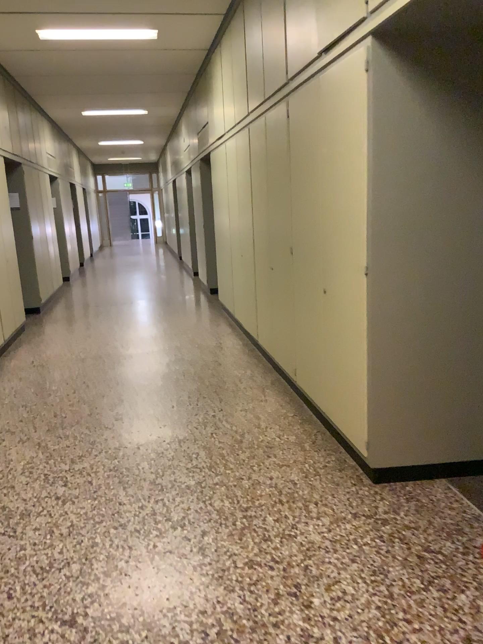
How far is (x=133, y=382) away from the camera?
4.67m

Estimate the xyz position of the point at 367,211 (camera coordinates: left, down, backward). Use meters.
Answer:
(-0.60, -0.49, -2.54)

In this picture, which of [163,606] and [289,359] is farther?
[289,359]

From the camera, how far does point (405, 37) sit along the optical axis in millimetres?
2367

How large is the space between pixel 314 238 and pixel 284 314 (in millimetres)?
1000

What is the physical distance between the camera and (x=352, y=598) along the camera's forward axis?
6.77 ft

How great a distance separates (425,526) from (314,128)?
7.24ft

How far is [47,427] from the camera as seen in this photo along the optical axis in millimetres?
3830

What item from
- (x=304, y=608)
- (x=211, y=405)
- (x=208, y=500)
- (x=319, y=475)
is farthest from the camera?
(x=211, y=405)

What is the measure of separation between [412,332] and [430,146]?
888 mm

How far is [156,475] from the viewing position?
3.09 m

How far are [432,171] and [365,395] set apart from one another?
1135mm

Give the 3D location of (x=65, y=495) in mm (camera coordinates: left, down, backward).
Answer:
(953, 983, -2926)

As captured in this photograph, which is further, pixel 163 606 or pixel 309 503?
pixel 309 503

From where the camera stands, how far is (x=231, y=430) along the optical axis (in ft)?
11.9

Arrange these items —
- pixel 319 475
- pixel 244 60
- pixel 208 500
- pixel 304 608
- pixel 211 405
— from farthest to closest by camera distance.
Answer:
pixel 244 60 → pixel 211 405 → pixel 319 475 → pixel 208 500 → pixel 304 608

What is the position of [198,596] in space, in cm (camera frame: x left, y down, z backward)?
(16, 111, -212)

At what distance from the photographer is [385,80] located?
7.91ft

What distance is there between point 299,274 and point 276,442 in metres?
1.15

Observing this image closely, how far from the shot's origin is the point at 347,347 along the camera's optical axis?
9.59 feet

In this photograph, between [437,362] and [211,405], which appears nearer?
[437,362]

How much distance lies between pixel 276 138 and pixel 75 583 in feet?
10.2

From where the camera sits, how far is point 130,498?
2.87 metres
